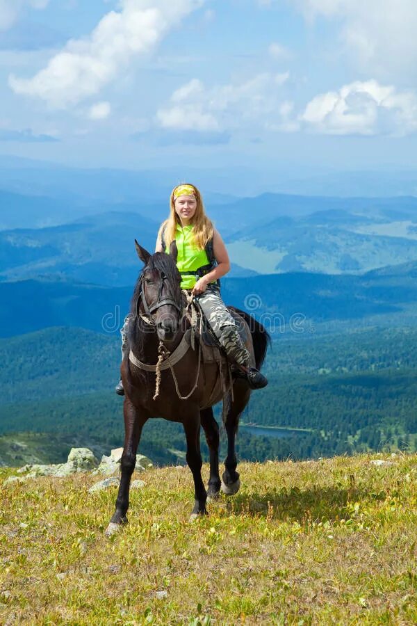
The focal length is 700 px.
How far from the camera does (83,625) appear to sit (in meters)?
7.30

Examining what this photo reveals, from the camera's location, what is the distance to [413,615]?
23.2 ft

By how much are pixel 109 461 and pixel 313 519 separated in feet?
42.3

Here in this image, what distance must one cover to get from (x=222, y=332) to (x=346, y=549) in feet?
13.4

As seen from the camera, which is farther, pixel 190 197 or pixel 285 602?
pixel 190 197

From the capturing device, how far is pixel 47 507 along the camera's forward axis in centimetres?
1259

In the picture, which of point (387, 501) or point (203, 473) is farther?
point (203, 473)

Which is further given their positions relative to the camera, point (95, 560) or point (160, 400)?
point (160, 400)

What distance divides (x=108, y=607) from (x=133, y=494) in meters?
5.99

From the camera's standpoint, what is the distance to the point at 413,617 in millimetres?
7047

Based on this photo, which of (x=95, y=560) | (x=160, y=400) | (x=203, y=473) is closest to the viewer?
(x=95, y=560)

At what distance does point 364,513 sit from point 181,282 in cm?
472

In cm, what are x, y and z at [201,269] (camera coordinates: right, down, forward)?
(-11, -74, 1191)

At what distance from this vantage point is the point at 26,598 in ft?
26.2

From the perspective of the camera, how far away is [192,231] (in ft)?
38.2

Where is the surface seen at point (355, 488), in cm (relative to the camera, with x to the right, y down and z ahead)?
(270, 323, 1292)

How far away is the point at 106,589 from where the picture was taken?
819cm

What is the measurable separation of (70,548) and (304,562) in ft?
10.9

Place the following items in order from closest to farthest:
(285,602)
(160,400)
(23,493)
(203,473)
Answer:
(285,602)
(160,400)
(23,493)
(203,473)

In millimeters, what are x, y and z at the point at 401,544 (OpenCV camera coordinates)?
(2480, 2971, 9039)

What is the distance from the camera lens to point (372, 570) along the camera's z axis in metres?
8.31

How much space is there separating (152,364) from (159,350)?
0.90ft

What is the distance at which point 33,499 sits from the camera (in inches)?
529
